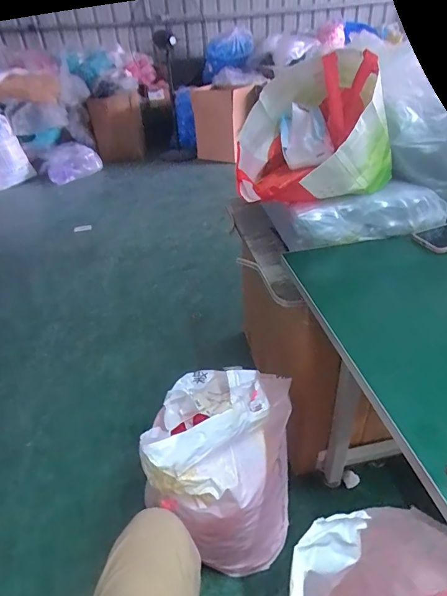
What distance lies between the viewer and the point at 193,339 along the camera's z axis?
1.920 m

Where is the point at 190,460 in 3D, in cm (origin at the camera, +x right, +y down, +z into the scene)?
(-6.0, 30.2, 72.2)

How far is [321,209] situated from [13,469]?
142.3 cm

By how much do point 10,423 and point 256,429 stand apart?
1273 mm

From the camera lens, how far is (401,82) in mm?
796

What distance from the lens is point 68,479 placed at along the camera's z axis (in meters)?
1.326

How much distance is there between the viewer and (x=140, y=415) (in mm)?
1453

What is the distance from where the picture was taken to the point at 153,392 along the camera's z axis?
1541mm

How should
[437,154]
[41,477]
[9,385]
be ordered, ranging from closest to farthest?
[437,154], [41,477], [9,385]

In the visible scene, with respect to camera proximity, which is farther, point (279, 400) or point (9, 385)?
point (9, 385)

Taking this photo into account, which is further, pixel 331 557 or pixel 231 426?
pixel 231 426

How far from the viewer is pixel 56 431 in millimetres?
1511

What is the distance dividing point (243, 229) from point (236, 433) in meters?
0.616

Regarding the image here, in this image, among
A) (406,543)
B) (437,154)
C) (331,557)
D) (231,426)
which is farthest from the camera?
(437,154)

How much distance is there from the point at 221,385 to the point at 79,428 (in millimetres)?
780

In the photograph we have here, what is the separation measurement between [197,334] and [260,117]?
1.298 meters

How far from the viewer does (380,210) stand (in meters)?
0.802

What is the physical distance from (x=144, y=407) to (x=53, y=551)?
0.511 meters

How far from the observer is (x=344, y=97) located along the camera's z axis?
2.426ft

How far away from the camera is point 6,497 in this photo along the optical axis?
134.5cm

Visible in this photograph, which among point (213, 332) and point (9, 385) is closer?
point (9, 385)

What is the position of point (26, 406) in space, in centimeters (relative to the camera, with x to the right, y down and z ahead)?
(-83.8, 46.3, 165.9)

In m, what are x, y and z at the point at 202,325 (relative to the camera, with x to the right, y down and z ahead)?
(-0.114, 0.148, 2.133)
